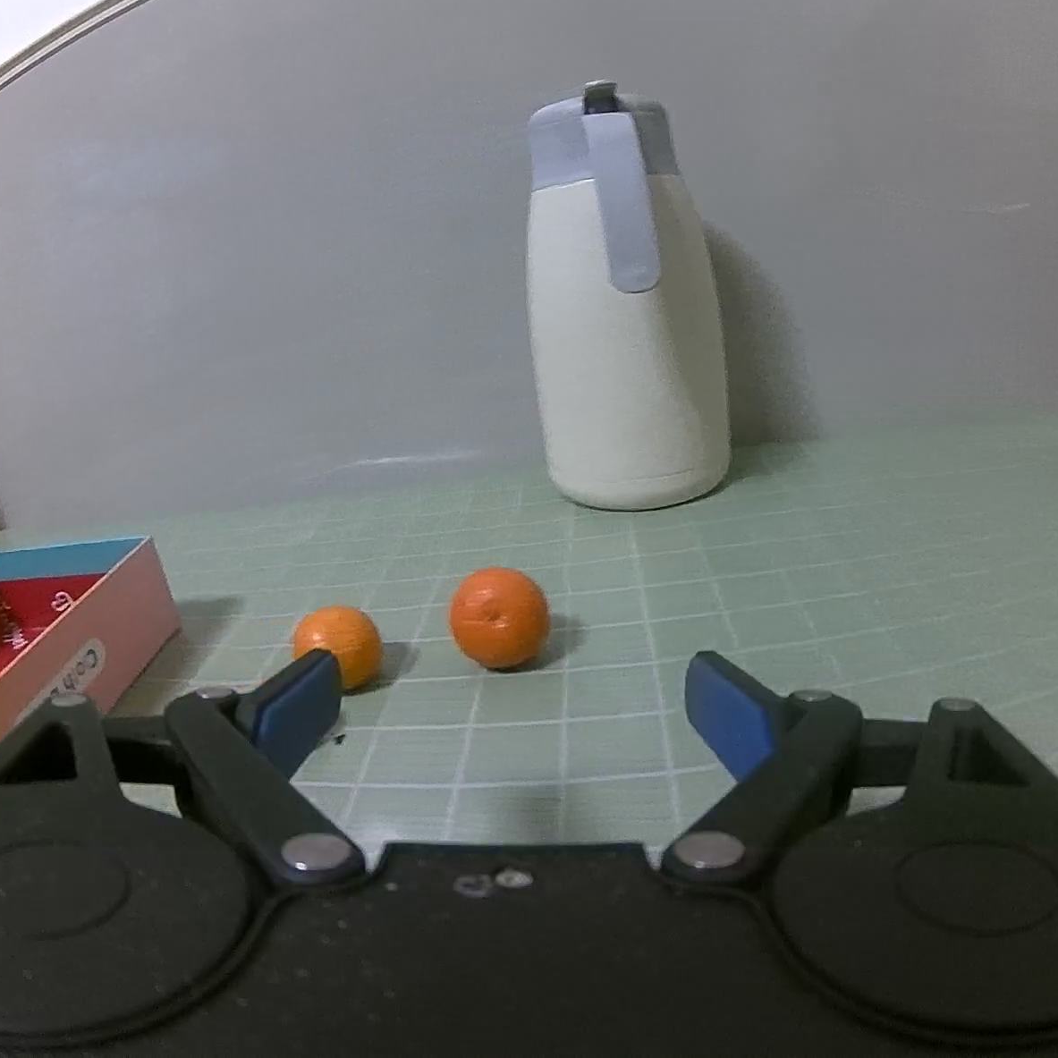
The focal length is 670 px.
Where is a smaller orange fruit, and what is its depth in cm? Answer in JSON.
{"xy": [344, 631], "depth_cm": 27.2}
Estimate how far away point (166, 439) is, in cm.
59.4
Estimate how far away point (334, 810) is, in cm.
21.0
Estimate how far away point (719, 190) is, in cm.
45.9
